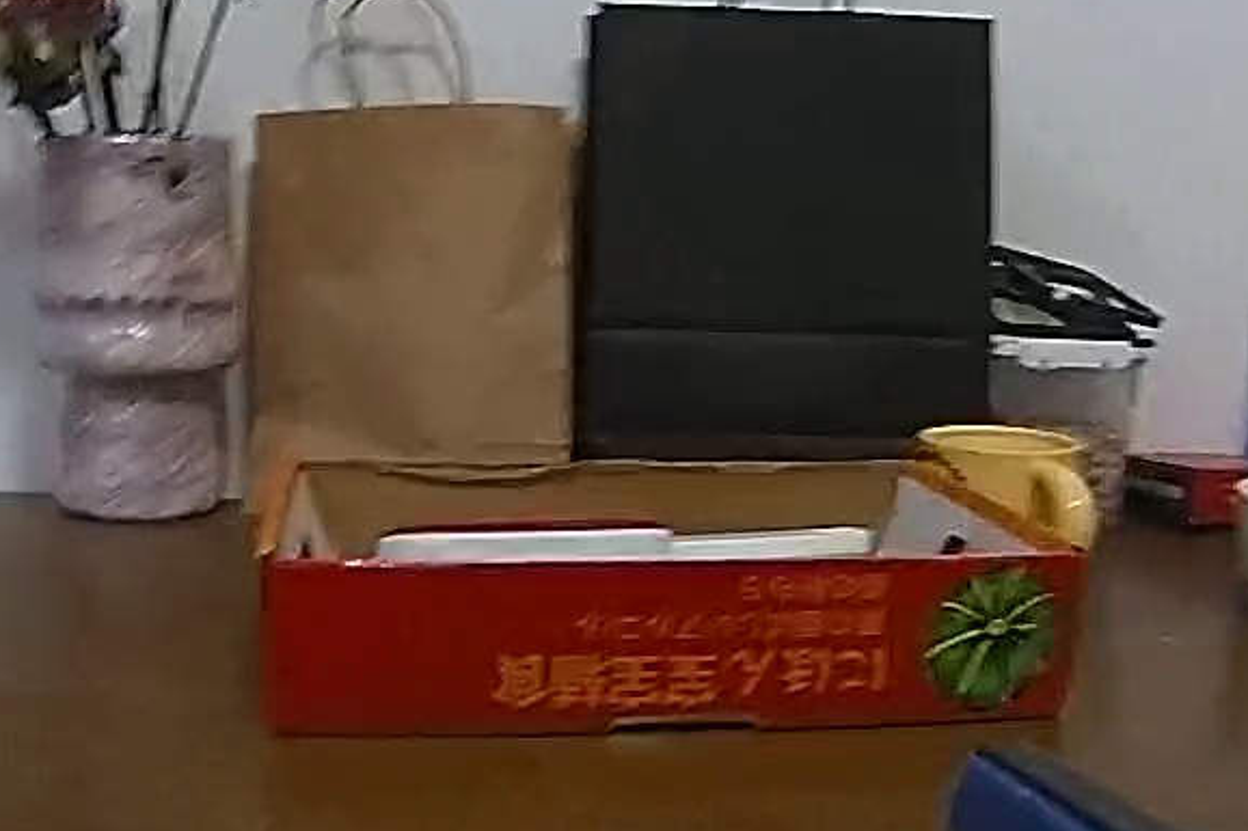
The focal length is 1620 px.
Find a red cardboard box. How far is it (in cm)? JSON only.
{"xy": [959, 618], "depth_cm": 61.1}
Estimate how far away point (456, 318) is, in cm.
102.2
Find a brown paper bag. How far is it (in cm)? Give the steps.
Position in the image: (407, 238)
Edge pixels: (251, 300), (569, 305)
Apparent span = √((569 - 251)² + (305 - 300)²) = 318 px
Physical span ≈ 20.9 cm
Depth = focal length × physical span / apparent span = 1620 × 20.9 / 318 = 106.5 cm
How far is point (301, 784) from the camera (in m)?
0.563
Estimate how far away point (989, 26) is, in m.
0.953
